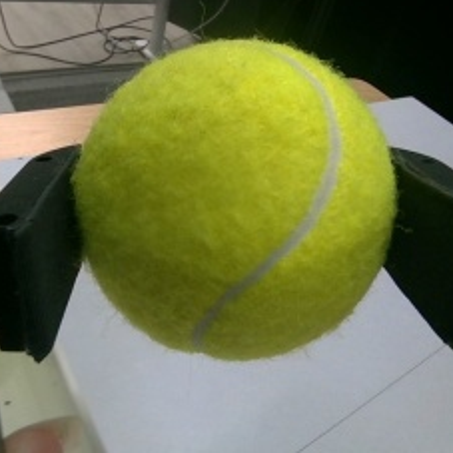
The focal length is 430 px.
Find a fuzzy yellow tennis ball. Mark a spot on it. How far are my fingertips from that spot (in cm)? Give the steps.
Where the fingertips would meet: pixel (220, 195), depth ≈ 10.8 cm
Fuzzy yellow tennis ball: pixel (234, 178), depth ≈ 7.6 cm
Ahead = object depth − fingertip depth = 7.6 − 10.8 = -3.2 cm
Right of the fingertips ≈ 0.1 cm
Down from the fingertips ≈ -0.1 cm
Distance = √(ahead² + right² + down²) = √((-3.2)² + 0.1² + (-0.1)²) = 3.2 cm
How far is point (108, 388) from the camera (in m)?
0.243
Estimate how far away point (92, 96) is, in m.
1.837
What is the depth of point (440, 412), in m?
0.285
